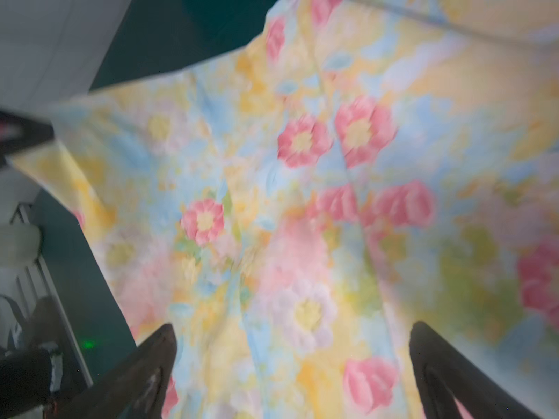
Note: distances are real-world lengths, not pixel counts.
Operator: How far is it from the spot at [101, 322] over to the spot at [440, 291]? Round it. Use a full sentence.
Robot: The vector from the spot at [101, 322] to the spot at [440, 291] has a length of 15 inches.
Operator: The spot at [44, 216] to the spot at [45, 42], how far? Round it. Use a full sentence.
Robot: The distance from the spot at [44, 216] to the spot at [45, 42] is 10 inches.
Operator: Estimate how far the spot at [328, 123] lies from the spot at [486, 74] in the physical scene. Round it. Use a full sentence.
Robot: The direct distance between the spot at [486, 74] and the spot at [328, 123] works out to 4 inches.
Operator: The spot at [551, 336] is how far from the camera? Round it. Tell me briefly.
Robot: The scene depth at the spot at [551, 336] is 4 inches.
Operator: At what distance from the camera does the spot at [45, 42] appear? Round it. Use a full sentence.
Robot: The estimated depth of the spot at [45, 42] from the camera is 15 inches.
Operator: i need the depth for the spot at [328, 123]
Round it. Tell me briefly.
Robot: The depth of the spot at [328, 123] is 7 inches.
